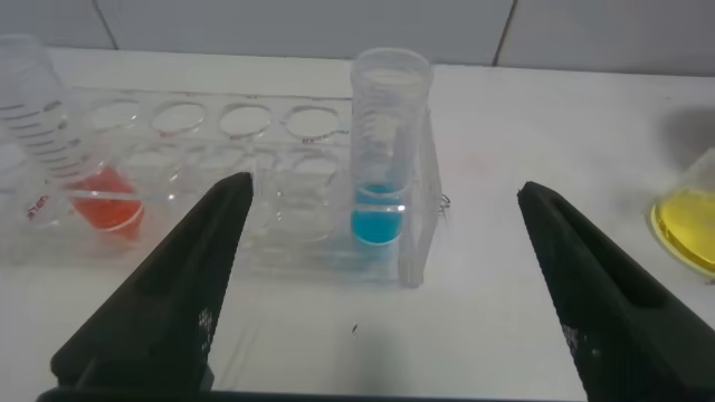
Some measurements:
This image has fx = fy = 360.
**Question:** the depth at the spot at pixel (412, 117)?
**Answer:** 14.6 cm

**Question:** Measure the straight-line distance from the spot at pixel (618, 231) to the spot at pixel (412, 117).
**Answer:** 19.0 cm

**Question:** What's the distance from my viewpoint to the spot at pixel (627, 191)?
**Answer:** 26.7 cm

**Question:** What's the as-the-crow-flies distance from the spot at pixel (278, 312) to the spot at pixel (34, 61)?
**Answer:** 15.6 cm

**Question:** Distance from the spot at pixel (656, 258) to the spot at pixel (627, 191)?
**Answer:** 5.9 cm

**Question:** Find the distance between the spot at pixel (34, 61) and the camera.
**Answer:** 14.3 cm

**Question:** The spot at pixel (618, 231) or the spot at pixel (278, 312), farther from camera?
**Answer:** The spot at pixel (618, 231)

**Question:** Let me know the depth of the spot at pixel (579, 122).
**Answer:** 32.2 cm

